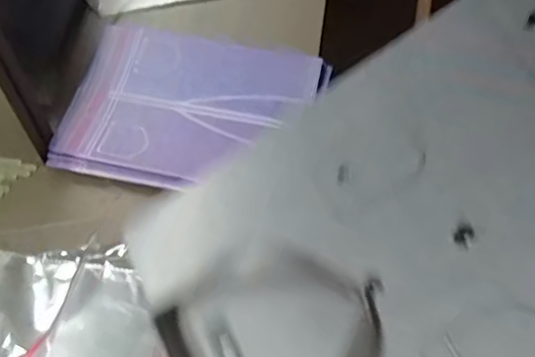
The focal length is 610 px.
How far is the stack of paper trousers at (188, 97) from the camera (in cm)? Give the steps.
Edges: (96, 48), (326, 86)
Physical span ~ 28.1 cm
Apparent span = sqrt((326 - 96)**2 + (86 - 48)**2) = 233 px
Distance = focal length * physical span / apparent span = 610 * 28.1 / 233 = 73.6 cm
